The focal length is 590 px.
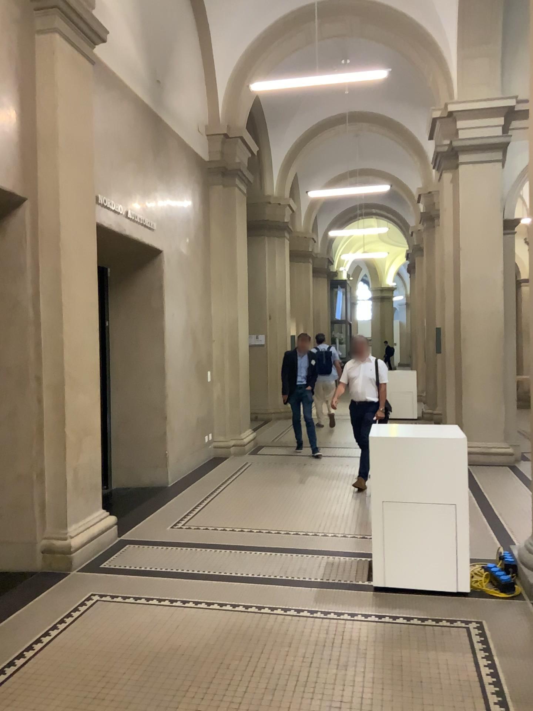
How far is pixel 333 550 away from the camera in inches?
178

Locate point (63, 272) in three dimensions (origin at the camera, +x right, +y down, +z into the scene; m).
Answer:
(-1.49, -0.56, 4.39)

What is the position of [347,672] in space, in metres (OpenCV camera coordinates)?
(0.40, 1.58, 2.90)

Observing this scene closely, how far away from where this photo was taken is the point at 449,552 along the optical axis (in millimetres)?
3723

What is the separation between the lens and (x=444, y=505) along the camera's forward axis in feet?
12.3

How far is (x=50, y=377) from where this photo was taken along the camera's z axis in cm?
432

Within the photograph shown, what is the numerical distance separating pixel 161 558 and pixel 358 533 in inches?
62.9

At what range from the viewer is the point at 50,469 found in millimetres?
4336

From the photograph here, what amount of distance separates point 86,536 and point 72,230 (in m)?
2.37

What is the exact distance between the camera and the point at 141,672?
2924 mm

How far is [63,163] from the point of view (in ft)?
14.4

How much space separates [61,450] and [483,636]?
3.03 m

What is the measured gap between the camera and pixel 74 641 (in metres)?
3.21

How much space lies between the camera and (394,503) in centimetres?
383

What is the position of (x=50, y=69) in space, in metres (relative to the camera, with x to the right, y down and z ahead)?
(-1.58, -2.04, 4.36)

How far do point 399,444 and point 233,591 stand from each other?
4.69 ft

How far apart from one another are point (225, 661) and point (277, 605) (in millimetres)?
667
